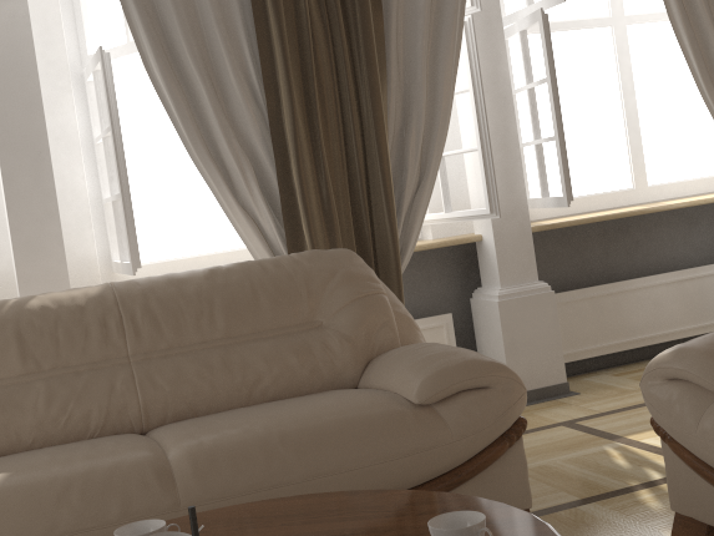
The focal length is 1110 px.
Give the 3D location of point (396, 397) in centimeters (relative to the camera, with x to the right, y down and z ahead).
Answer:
(12, 38, 328)

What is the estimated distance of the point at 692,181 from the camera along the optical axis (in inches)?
238

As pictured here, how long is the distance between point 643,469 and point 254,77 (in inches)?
81.9

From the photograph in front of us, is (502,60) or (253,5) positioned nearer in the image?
(253,5)

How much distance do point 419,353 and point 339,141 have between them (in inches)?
52.2

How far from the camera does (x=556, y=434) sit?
4.48 m

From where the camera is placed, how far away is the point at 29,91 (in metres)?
4.44

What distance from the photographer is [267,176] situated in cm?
444

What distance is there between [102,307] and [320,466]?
959 mm

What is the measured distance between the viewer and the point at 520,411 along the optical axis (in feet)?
10.6

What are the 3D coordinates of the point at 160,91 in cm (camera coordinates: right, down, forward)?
(-77, -69, 428)

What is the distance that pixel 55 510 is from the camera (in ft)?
9.23

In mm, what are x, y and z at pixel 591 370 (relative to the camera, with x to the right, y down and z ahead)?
(1205, 527, 5702)

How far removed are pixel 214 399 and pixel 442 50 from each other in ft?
6.37

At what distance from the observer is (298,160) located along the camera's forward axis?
4.29 m

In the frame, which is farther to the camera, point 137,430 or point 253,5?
point 253,5

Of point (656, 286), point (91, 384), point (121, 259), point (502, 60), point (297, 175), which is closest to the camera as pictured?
point (91, 384)

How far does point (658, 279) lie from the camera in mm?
5724

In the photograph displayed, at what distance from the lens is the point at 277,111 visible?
4.35 metres

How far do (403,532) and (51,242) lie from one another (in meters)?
2.70

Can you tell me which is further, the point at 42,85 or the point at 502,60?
the point at 502,60

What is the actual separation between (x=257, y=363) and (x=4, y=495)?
0.95 meters

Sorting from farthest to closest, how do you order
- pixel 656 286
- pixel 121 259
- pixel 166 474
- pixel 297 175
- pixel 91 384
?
1. pixel 656 286
2. pixel 121 259
3. pixel 297 175
4. pixel 91 384
5. pixel 166 474
